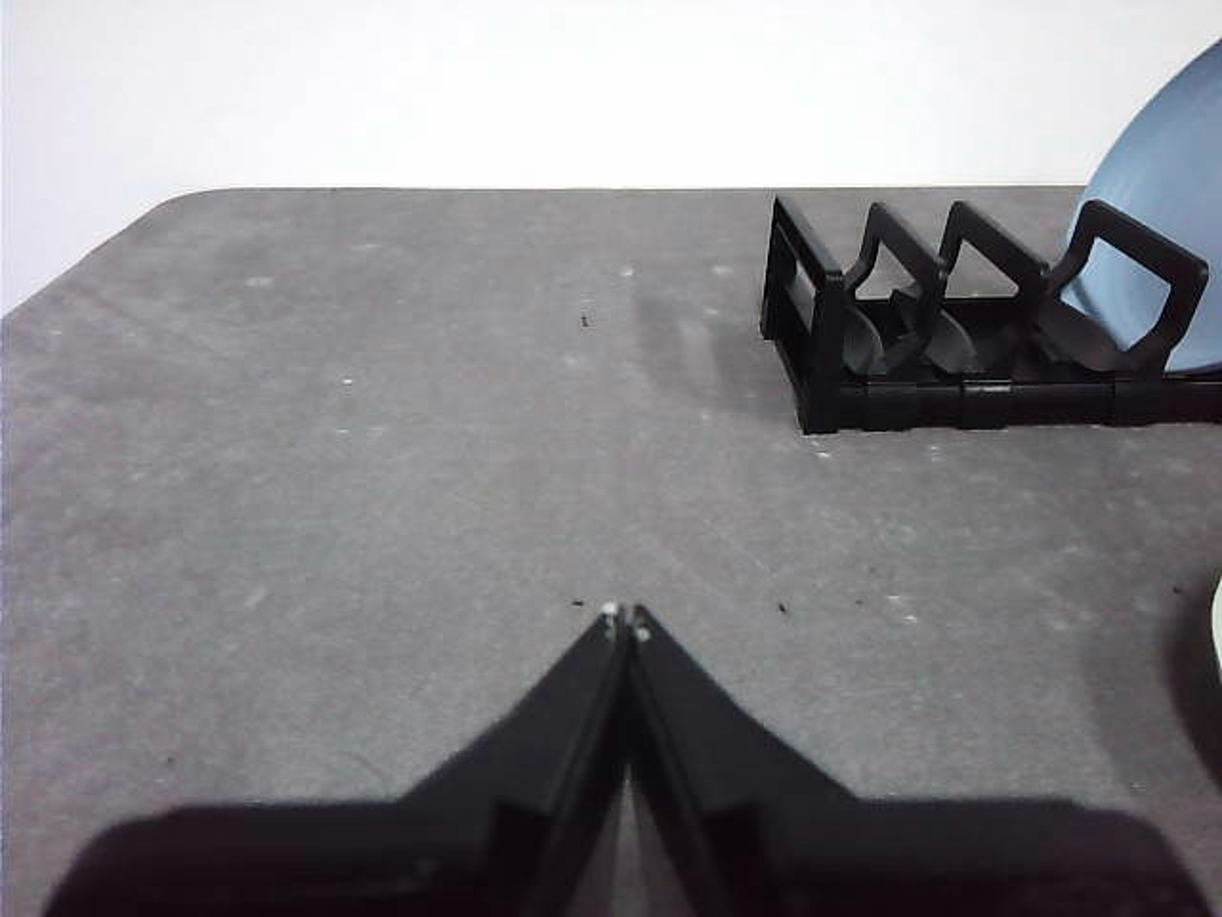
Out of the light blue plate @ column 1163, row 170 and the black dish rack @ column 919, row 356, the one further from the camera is the light blue plate.
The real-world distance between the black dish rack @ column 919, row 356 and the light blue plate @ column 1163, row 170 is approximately 8.2 inches.
